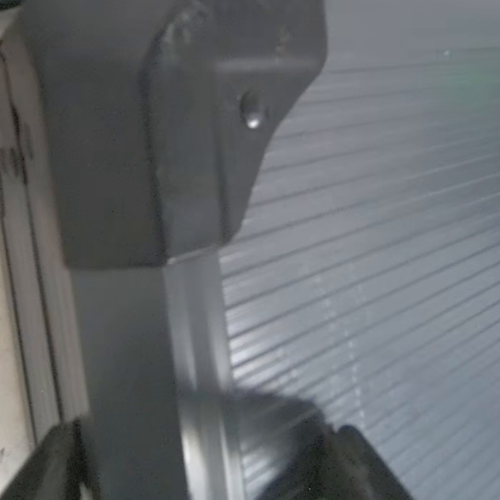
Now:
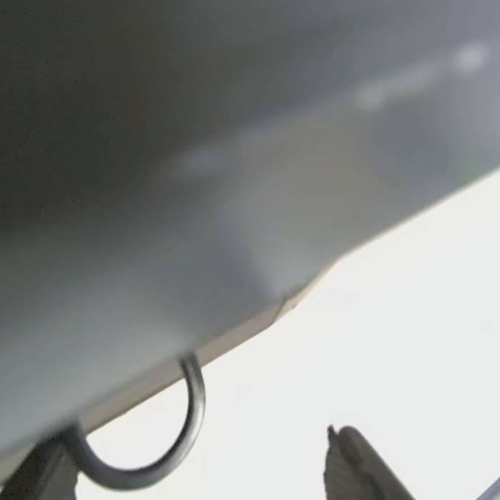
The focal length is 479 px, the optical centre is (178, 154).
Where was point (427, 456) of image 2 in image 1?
out of view
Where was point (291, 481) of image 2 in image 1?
out of view
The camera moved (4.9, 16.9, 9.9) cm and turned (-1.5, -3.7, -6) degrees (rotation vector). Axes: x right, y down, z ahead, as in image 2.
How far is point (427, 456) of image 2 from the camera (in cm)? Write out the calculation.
Same point in image 1: out of view, so can't triangulate
Depth ~ 18.6 cm
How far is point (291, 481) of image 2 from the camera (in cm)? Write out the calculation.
Same point in image 1: out of view, so can't triangulate
Depth ~ 15.2 cm
